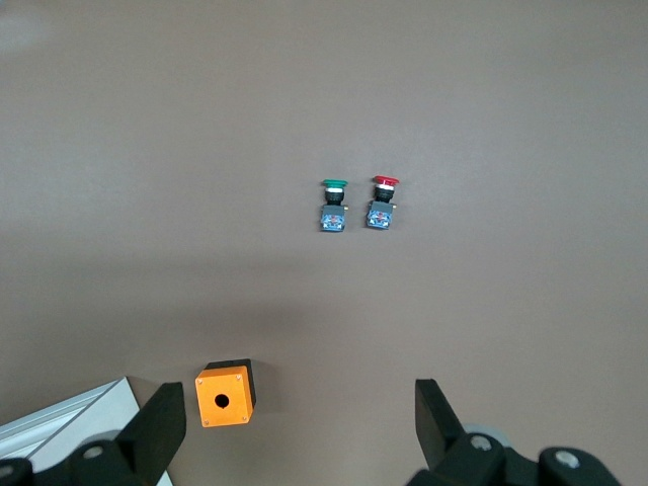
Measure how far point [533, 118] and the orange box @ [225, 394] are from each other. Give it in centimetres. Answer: I'd say 62.9 cm.
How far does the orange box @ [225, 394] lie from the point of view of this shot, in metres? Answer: That's 0.587 m.
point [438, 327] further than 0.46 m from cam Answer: Yes.
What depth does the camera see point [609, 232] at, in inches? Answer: Maybe 24.1 in.
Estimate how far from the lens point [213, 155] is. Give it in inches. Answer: 24.2 in.
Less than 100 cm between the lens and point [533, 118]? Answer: Yes.
